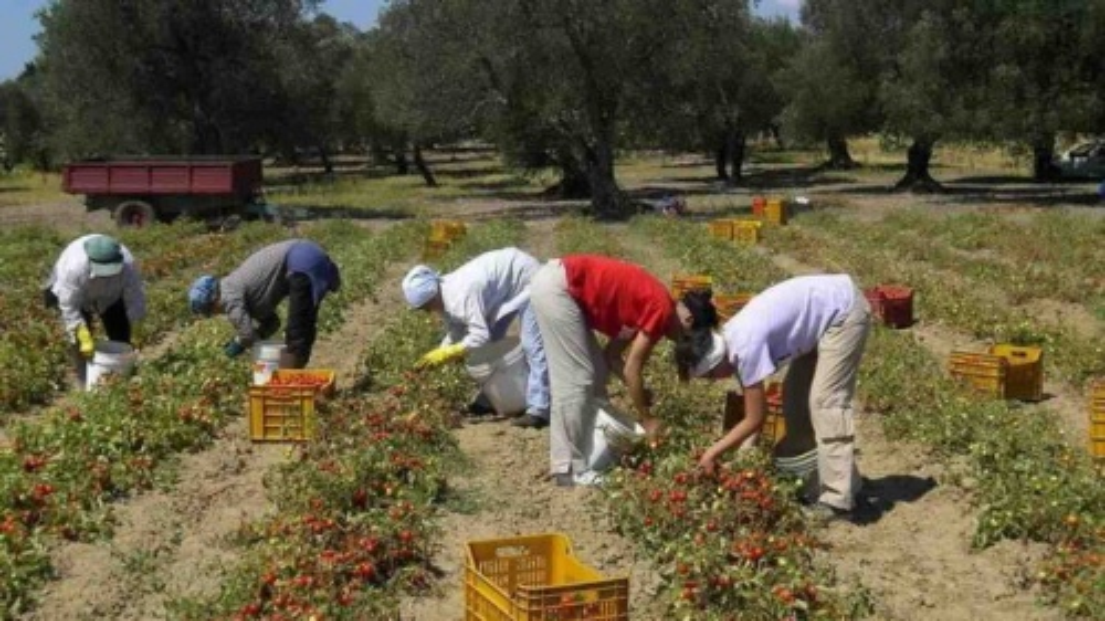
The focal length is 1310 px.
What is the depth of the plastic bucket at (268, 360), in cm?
995.3
